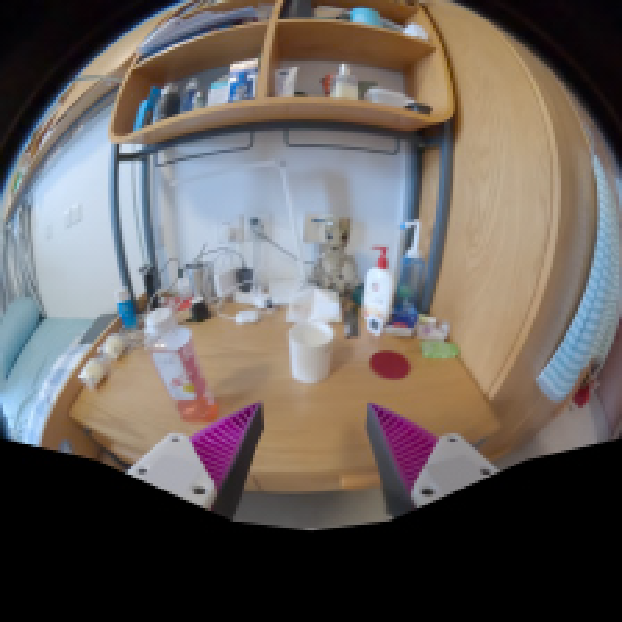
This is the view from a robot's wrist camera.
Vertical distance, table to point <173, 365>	12.9 cm
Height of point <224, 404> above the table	0.0 cm
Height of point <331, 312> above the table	3.6 cm
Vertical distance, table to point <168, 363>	13.3 cm
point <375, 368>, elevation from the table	0.0 cm
